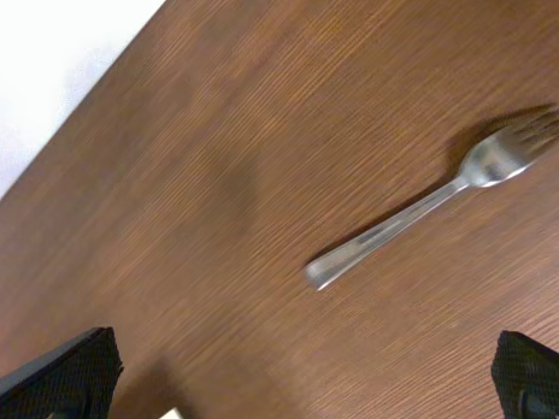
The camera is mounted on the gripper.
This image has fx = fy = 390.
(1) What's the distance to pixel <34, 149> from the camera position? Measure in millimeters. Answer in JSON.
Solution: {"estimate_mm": 362}
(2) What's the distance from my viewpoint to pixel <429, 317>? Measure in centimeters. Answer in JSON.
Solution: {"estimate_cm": 24.6}
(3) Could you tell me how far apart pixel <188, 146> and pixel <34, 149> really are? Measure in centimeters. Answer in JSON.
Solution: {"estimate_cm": 15.6}
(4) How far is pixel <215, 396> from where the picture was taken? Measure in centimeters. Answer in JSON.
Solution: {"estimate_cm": 30.4}
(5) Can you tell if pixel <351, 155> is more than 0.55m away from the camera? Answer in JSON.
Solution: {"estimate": false}
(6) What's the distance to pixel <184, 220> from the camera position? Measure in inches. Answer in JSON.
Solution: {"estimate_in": 12.4}
